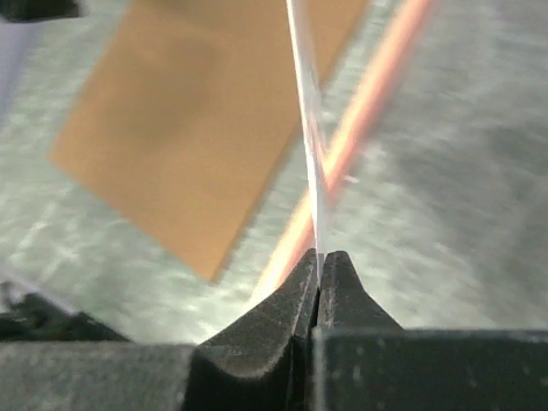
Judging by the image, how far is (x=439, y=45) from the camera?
0.471 meters

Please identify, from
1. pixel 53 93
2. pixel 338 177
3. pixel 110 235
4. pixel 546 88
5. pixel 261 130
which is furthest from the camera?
pixel 53 93

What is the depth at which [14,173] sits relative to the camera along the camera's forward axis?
721 millimetres

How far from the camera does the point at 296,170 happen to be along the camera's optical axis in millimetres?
527

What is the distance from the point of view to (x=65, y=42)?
0.711 metres

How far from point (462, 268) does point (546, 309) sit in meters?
0.077

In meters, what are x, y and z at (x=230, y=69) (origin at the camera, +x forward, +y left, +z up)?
(0.582, 0.048, 0.155)

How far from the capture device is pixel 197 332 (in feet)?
1.830

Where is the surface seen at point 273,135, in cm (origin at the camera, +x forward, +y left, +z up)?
(54.5, -0.1, 7.5)

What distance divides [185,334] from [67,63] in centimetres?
39.6

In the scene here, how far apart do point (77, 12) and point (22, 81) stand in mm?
250

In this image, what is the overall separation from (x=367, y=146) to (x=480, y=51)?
141mm

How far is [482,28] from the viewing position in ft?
1.488

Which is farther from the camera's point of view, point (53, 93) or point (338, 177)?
point (53, 93)

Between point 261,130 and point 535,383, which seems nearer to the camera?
point 535,383

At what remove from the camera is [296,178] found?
0.525 m

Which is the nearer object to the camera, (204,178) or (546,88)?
(546,88)

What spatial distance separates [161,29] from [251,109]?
17.3cm

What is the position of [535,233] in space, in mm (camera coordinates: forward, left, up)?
(412, -228, -25)

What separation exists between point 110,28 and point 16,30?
0.149m

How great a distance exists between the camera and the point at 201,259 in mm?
567

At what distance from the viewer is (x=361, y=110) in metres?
0.484

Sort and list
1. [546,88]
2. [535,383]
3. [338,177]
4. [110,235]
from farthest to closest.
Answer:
1. [110,235]
2. [338,177]
3. [546,88]
4. [535,383]
